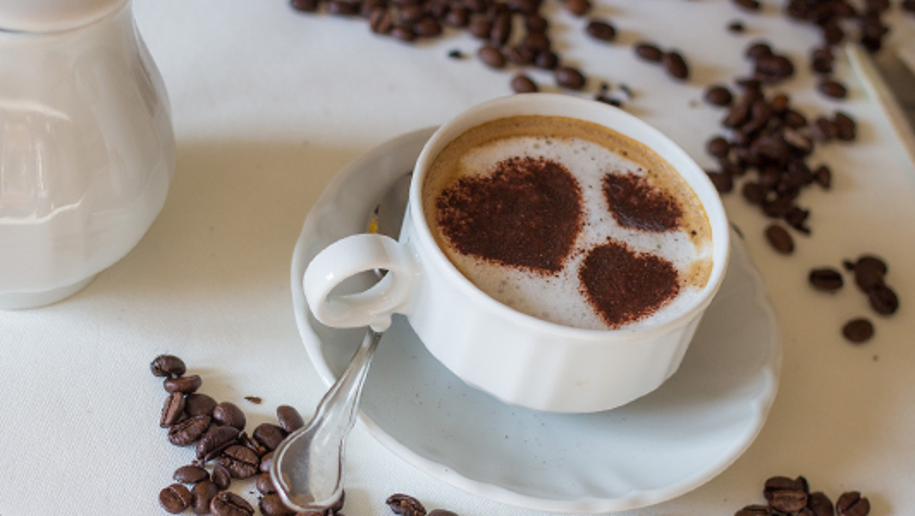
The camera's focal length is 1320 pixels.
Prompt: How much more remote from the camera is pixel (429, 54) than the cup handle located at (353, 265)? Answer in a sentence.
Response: Measured from the camera, pixel (429, 54) sits behind the cup handle located at (353, 265) by 0.157 meters.

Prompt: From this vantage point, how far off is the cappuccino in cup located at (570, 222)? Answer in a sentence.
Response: The distance between the lens and the cappuccino in cup located at (570, 222) is 0.393 meters.

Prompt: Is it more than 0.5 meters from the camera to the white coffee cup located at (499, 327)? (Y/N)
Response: N

